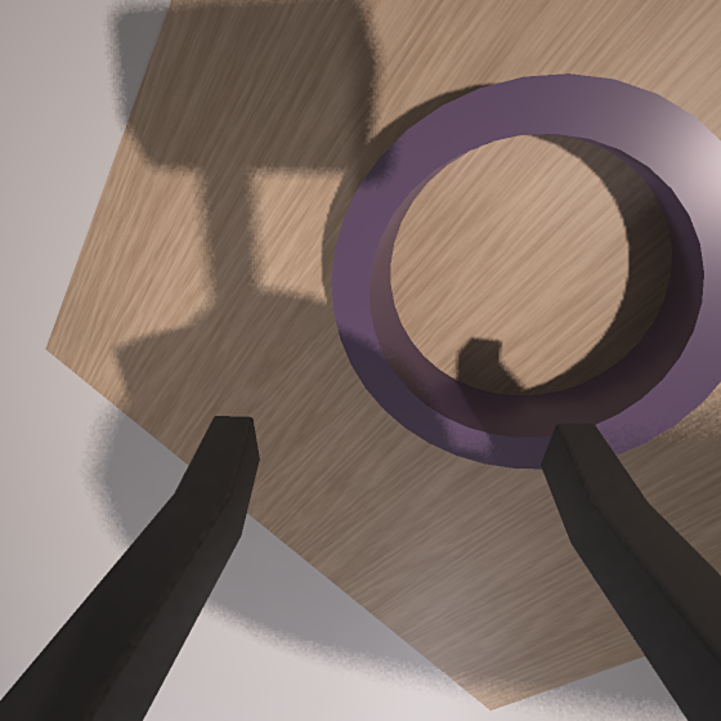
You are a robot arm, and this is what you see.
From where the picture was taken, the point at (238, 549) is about 0.226 m away.
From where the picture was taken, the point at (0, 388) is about 0.228 m away.
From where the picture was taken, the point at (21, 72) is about 0.153 m away.
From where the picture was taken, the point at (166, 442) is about 0.208 m away.
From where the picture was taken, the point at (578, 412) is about 0.129 m away.
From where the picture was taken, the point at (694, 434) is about 0.138 m away.
